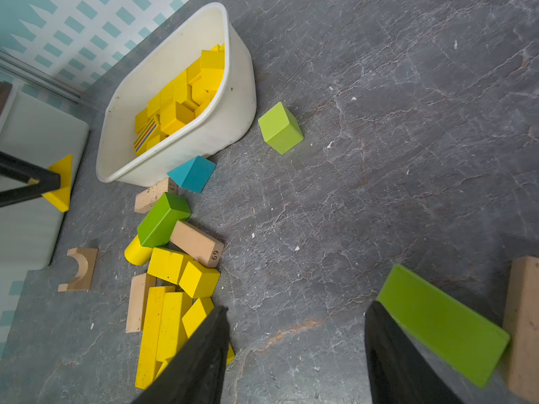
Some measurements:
Input: If you reflected this image in a mirror held along its side edge, would the reflection show the yellow block at pixel (198, 280) to the right or left of the green brick at pixel (460, 336)?
Output: right
Input: From which side of the photo should a sideways-moving cover start so that the green brick at pixel (460, 336) stays visible longer than the yellow block at pixel (198, 280), right or left?
Output: left
Input: Does `assert z(the green cube at pixel (279, 125)) >= z(the green brick at pixel (460, 336))` pass, with z the distance along the camera's optical axis?
Output: yes
Input: Assuming the yellow block at pixel (198, 280) and the green brick at pixel (460, 336) were identical in real size, which would cover more pixels, the green brick at pixel (460, 336) or the yellow block at pixel (198, 280)?
Output: the green brick
Input: If a horizontal line sweeps up the photo from its bottom edge, which would it touch first, the green brick at pixel (460, 336) or the green cube at pixel (279, 125)?
Output: the green brick
